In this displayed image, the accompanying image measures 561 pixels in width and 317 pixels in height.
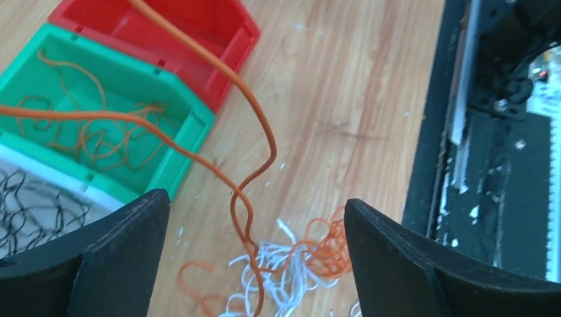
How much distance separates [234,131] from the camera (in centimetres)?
40.3

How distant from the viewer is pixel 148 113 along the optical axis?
1.270 feet

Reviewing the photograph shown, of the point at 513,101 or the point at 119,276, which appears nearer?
the point at 119,276

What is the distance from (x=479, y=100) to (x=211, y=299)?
15.13 inches

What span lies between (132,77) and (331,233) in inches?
9.88

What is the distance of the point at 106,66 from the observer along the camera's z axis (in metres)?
0.340

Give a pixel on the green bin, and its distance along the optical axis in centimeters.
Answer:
(175, 120), 38.6 centimeters

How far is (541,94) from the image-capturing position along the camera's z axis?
47.4 centimetres

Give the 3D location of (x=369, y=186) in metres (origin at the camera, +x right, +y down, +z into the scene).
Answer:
(0.096, 0.031, 0.402)

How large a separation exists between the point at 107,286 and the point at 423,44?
1.606ft

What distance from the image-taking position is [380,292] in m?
0.107

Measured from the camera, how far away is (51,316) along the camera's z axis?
0.065 metres

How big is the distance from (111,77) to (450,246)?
389 millimetres

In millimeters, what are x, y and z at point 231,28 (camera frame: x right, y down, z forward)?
(-57, -149, 413)

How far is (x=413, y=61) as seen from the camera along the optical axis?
0.470 meters

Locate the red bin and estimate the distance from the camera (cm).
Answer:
[226,23], 40.9 cm

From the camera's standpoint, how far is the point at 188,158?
0.351 metres

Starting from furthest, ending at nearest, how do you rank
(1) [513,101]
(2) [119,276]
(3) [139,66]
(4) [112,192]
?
(1) [513,101]
(3) [139,66]
(4) [112,192]
(2) [119,276]

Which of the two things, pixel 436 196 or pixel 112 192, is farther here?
pixel 436 196
